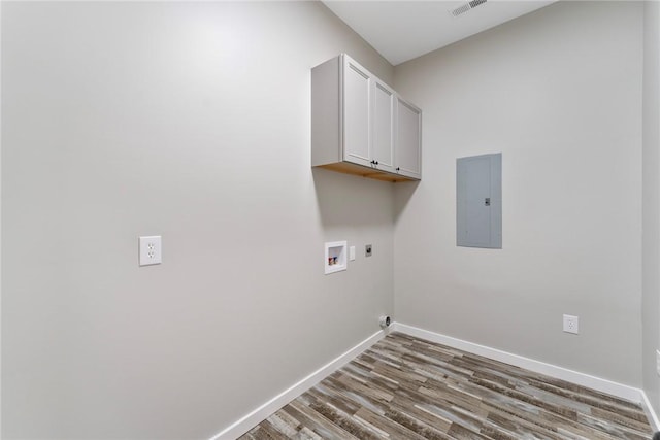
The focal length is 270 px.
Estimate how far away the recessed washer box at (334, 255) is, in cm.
227.7
